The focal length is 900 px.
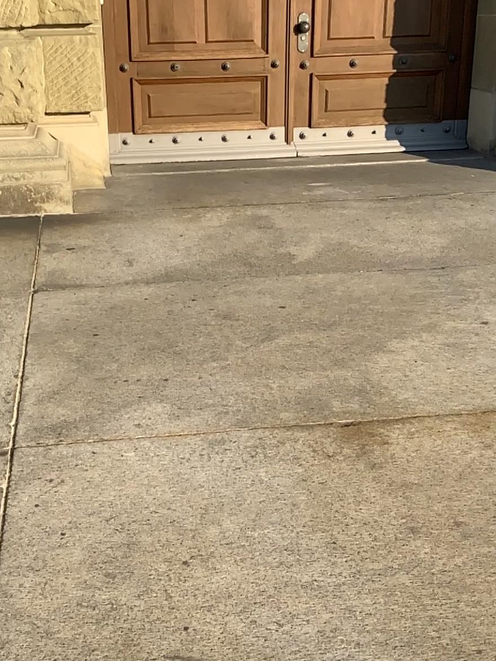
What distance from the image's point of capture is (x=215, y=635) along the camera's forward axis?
1740mm

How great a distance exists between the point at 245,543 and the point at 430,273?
216 cm

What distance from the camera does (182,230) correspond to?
456 cm

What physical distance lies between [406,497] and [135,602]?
2.43 feet

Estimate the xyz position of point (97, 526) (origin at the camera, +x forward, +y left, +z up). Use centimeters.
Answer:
(209, 35, -46)

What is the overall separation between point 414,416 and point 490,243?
6.32 feet

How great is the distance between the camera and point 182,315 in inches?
134

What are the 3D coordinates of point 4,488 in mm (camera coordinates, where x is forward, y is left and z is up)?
(2244, 614, -399)

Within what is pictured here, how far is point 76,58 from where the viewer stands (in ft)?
16.0

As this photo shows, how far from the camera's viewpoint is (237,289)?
369 cm

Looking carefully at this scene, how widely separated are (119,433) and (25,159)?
109 inches

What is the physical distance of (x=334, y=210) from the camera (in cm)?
494

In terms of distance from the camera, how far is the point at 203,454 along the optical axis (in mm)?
2416

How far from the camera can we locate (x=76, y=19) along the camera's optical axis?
479cm

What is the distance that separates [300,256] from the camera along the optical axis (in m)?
4.14

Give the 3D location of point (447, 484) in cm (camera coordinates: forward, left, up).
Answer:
(228, -50, -38)
